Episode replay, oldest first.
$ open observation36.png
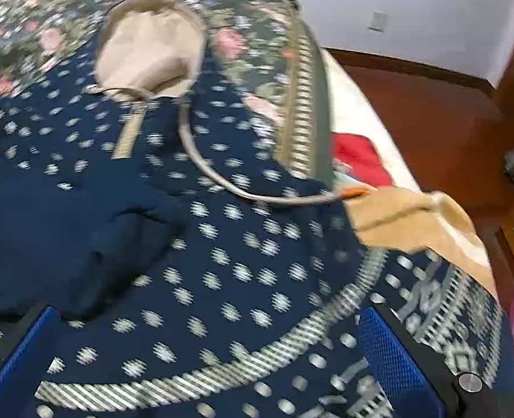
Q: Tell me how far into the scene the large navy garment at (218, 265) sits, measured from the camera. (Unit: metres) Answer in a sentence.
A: In this image, the depth of the large navy garment at (218, 265) is roughly 0.247 m.
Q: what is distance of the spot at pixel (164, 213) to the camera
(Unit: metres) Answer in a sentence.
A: In camera coordinates, the spot at pixel (164, 213) has a depth of 0.248 m.
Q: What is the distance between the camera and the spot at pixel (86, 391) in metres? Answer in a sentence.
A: The spot at pixel (86, 391) lies at roughly 0.161 m from the camera.
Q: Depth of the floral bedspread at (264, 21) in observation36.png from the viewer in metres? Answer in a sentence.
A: The estimated depth of the floral bedspread at (264, 21) in observation36.png from the camera is 0.518 m.
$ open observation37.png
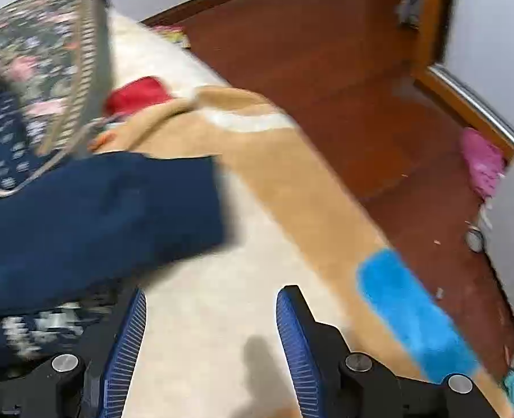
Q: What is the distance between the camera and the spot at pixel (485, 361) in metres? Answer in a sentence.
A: The estimated depth of the spot at pixel (485, 361) from the camera is 0.599 m.
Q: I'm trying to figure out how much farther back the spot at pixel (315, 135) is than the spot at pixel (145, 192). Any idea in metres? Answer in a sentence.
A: Seen from the camera, the spot at pixel (315, 135) lies further off than the spot at pixel (145, 192) by about 0.754 m.
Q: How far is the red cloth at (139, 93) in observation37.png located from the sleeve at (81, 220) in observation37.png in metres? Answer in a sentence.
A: In the real scene, the red cloth at (139, 93) in observation37.png and the sleeve at (81, 220) in observation37.png are separated by 0.244 m, point to point.
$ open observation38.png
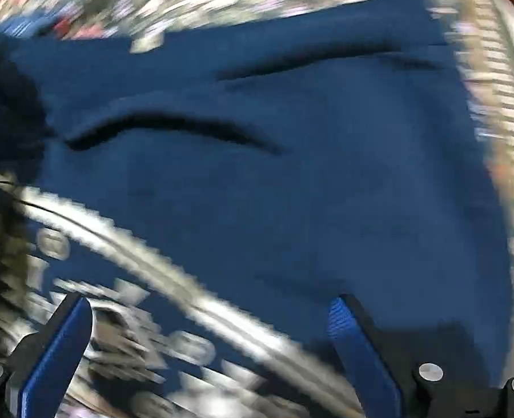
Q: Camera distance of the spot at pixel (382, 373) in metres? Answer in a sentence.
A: The camera sees the spot at pixel (382, 373) at a depth of 0.075 m.
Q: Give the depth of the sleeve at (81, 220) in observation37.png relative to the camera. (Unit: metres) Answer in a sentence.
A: Measured from the camera, the sleeve at (81, 220) in observation37.png is 0.216 m away.
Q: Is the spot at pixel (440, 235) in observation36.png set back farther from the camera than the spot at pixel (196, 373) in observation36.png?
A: yes
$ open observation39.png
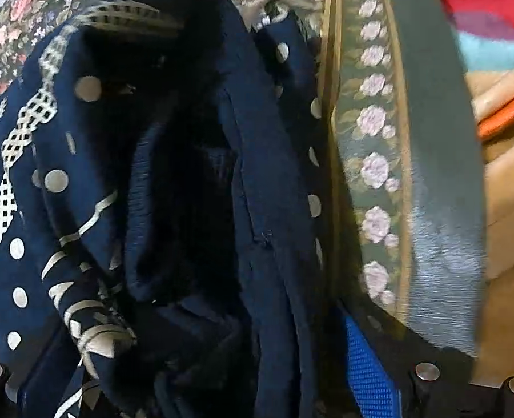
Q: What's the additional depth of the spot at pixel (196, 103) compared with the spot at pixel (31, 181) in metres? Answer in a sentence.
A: Subtracting the depth of the spot at pixel (31, 181) from that of the spot at pixel (196, 103) gives 0.020 m.
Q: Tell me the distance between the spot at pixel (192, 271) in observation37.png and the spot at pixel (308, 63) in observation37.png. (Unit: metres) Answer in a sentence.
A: From the spot at pixel (192, 271) in observation37.png to the spot at pixel (308, 63) in observation37.png it is 1.107 m.
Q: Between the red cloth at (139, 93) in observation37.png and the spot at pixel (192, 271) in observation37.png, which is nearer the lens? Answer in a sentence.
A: Measured from the camera, the closer of the spot at pixel (192, 271) in observation37.png and the red cloth at (139, 93) in observation37.png is the spot at pixel (192, 271) in observation37.png.
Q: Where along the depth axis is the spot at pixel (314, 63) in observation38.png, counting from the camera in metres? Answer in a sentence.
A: The spot at pixel (314, 63) in observation38.png is at a depth of 0.169 m.
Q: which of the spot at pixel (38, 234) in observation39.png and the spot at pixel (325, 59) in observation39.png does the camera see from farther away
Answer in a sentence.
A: Between the spot at pixel (38, 234) in observation39.png and the spot at pixel (325, 59) in observation39.png, the object deeper in the scene is the spot at pixel (325, 59) in observation39.png.
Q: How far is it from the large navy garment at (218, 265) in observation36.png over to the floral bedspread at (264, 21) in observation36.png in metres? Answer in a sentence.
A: The straight-line distance between the large navy garment at (218, 265) in observation36.png and the floral bedspread at (264, 21) in observation36.png is 0.443 m.
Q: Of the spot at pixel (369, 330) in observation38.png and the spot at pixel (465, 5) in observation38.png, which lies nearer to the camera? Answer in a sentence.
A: Comparing the spot at pixel (369, 330) in observation38.png with the spot at pixel (465, 5) in observation38.png, the nearer to the camera is the spot at pixel (369, 330) in observation38.png.
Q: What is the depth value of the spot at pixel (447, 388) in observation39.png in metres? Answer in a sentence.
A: Along the camera's viewing axis, the spot at pixel (447, 388) in observation39.png is 0.067 m out.
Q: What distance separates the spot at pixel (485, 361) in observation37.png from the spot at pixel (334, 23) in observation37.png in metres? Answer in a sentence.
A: Measured in 3D, the distance from the spot at pixel (485, 361) in observation37.png to the spot at pixel (334, 23) in observation37.png is 1.284 m.
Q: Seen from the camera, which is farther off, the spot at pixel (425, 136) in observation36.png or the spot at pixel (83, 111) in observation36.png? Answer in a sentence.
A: Seen from the camera, of the spot at pixel (425, 136) in observation36.png and the spot at pixel (83, 111) in observation36.png the further one is the spot at pixel (425, 136) in observation36.png.
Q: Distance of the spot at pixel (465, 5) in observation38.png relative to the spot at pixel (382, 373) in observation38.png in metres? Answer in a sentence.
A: The spot at pixel (465, 5) in observation38.png lies at a distance from the spot at pixel (382, 373) in observation38.png of about 0.381 m.
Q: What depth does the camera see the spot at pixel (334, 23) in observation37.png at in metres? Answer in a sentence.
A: The photo places the spot at pixel (334, 23) in observation37.png at a depth of 1.276 m.
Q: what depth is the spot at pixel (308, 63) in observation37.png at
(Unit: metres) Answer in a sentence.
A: The depth of the spot at pixel (308, 63) in observation37.png is 1.153 m.
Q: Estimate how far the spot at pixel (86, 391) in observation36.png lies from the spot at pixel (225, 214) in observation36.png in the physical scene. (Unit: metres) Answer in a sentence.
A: The real-world distance between the spot at pixel (225, 214) in observation36.png and the spot at pixel (86, 391) in observation36.png is approximately 0.163 m.
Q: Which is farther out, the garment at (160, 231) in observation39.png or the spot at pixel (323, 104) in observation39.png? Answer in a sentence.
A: Of the garment at (160, 231) in observation39.png and the spot at pixel (323, 104) in observation39.png, the one farther from the camera is the spot at pixel (323, 104) in observation39.png.
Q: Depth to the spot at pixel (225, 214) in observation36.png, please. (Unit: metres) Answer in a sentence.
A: In camera coordinates, the spot at pixel (225, 214) in observation36.png has a depth of 0.270 m.
